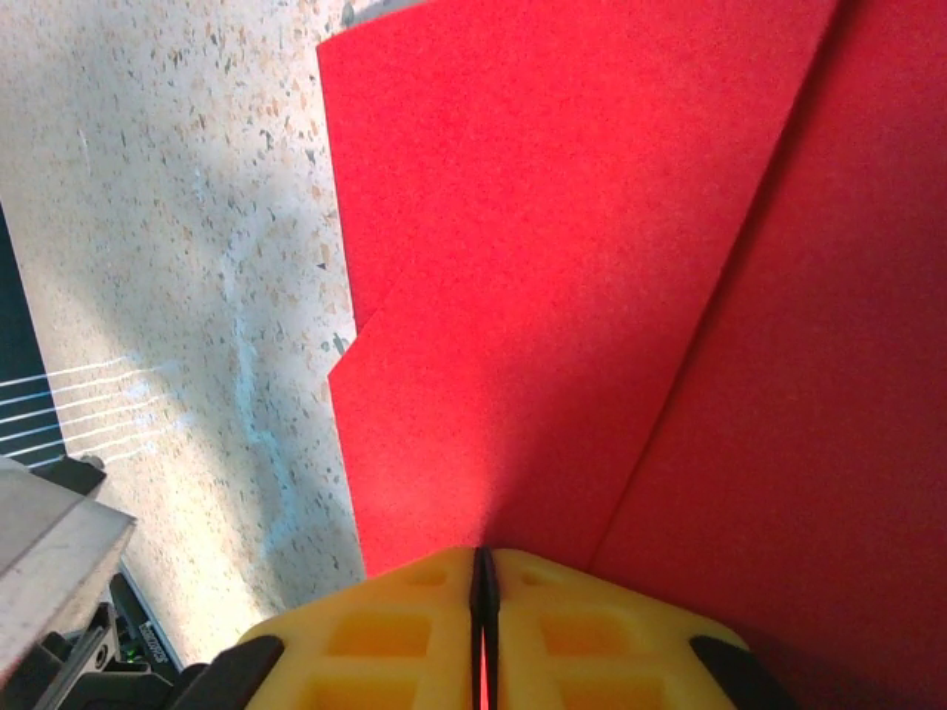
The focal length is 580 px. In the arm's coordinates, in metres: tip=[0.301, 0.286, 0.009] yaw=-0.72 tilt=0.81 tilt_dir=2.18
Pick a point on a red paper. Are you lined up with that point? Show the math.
Red paper: pixel (497, 392)
Spot straight below the gripper: (500, 565)
Offset right in the image ≈ 0.001 m
Offset up in the image ≈ 0.031 m
Image right, in the arm's axes = (cos(yaw), sin(yaw)) = (cos(-0.72), sin(-0.72)) = (0.752, -0.659)
Image up, in the arm's axes = (-sin(yaw), cos(yaw)) = (0.659, 0.752)
Move = offset right × image right + offset up × image up = 0.001 × (0.752, -0.659) + 0.031 × (0.659, 0.752) = (0.021, 0.023) m
Goal = tip + move = (0.301, 0.286) + (0.021, 0.023) = (0.322, 0.309) m
Length of the move = √(0.021² + 0.023²) = 0.031 m
Lined up (within 0.02 m)? 0.031 ≥ 0.02, so no
